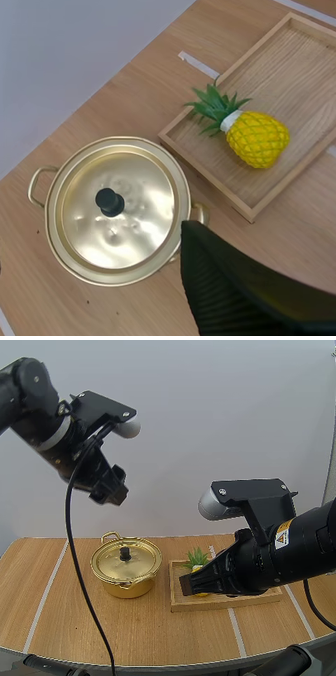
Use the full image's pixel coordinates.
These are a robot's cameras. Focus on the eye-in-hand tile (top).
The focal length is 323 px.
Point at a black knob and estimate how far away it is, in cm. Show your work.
Location: (108, 201)
Edges: (102, 189), (118, 214)
Size in pixels = √((118 - 102)² + (214 - 189)²) = 30 px
Physical size ≈ 3.3 cm
Depth = focal length · physical size / size in pixels = 323 · 3.3 / 30 = 35.5 cm
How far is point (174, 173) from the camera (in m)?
0.36
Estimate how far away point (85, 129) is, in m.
0.51
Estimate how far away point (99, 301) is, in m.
0.40
